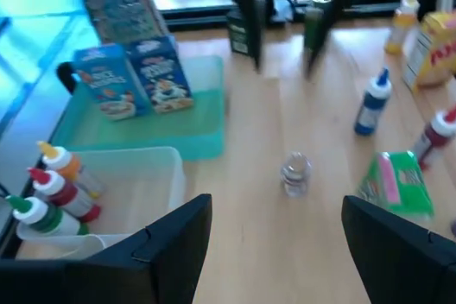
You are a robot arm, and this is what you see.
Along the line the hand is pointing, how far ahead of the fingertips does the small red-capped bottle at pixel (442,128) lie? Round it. 0.24 m
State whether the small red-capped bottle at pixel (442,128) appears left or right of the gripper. right
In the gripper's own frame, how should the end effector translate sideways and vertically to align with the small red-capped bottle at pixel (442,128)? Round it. right by 0.23 m, down by 0.03 m
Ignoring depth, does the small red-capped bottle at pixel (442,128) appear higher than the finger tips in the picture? yes
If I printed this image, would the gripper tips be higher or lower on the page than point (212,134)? lower
